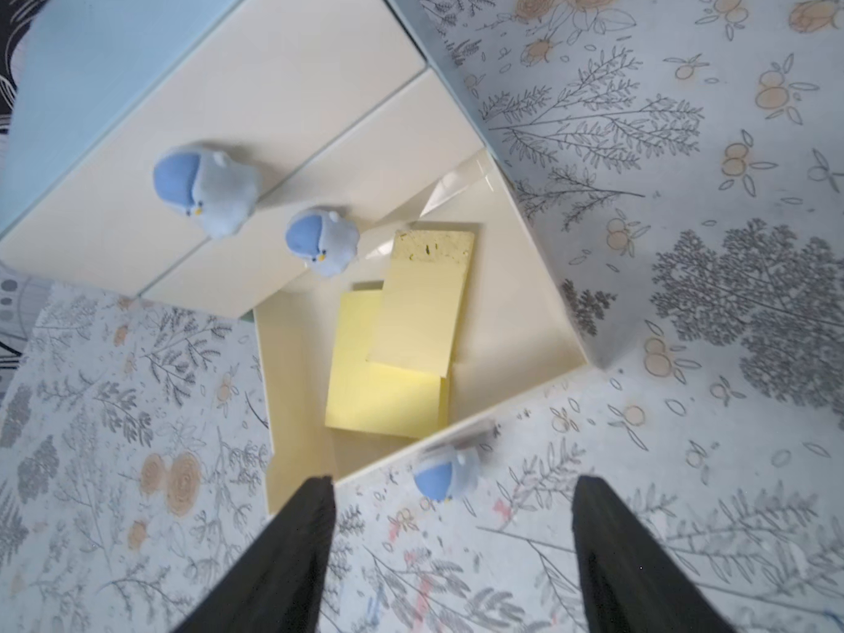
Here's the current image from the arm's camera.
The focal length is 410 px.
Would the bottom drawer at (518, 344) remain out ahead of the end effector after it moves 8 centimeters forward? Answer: yes
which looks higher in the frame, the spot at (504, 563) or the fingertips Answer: the fingertips
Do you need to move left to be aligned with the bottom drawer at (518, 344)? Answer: no
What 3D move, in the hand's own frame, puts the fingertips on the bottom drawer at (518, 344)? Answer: 3.3 centimeters to the right; 4.8 centimeters down; 11.9 centimeters forward
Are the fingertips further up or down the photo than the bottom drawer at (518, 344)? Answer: down
